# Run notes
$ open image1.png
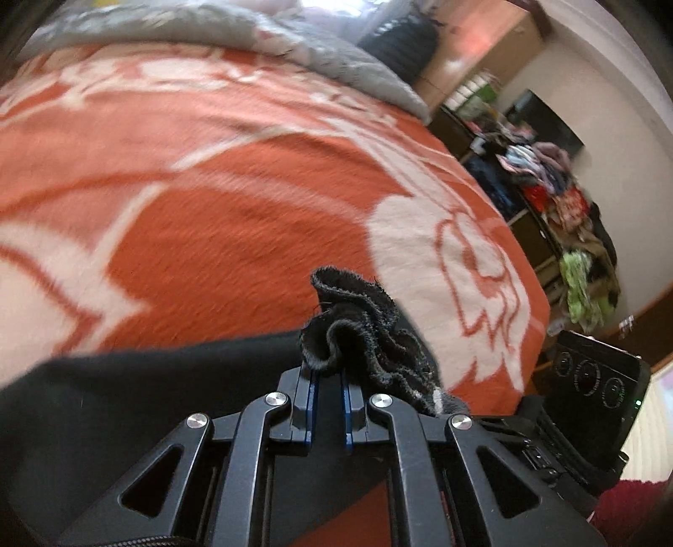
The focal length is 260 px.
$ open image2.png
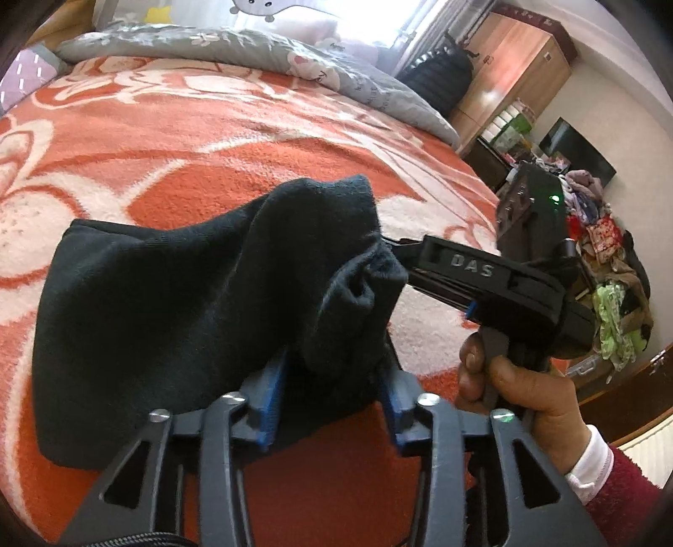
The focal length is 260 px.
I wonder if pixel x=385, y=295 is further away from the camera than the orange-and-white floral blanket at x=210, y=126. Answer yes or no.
No.
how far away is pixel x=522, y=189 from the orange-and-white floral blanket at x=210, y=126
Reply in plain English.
Best guess: 438 mm.
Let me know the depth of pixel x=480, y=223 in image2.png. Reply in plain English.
Maybe 572 mm.
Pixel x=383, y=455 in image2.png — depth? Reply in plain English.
Maybe 169 mm.
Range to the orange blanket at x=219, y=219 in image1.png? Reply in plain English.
The camera is 236 mm from the orange blanket at x=219, y=219 in image1.png.
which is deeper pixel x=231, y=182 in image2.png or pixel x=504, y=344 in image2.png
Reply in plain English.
The farther one is pixel x=231, y=182 in image2.png.
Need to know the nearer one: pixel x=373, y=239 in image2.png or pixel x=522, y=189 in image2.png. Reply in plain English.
Pixel x=373, y=239 in image2.png is in front.
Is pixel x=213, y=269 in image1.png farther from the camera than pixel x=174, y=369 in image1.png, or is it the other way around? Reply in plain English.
The farther one is pixel x=213, y=269 in image1.png.
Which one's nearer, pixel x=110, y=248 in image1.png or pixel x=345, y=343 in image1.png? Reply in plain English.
Pixel x=345, y=343 in image1.png, I think.
